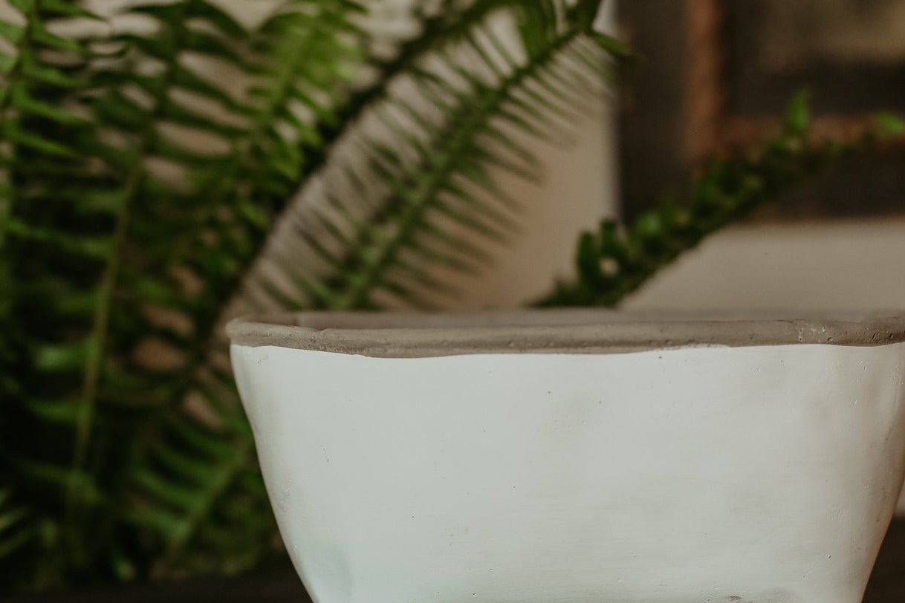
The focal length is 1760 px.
[request] From the camera, how far is the fern frond at pixel (302, 63)?
(A) 67 cm (B) 43 cm
[reply] (A)
[request] Estimate the distance between the camera and the gray unglazed rim at pixel (571, 331).
(A) 52 cm (B) 21 cm (C) 81 cm (D) 33 cm
[reply] (A)
[request] Does the green fern leaf at pixel (452, 136) lie beyond 100 cm of the camera?
(A) No (B) Yes
[reply] (A)
[request] Find the distance between the white cement planter at pixel (584, 471) and the camera.
(A) 52 cm (B) 88 cm
[reply] (A)
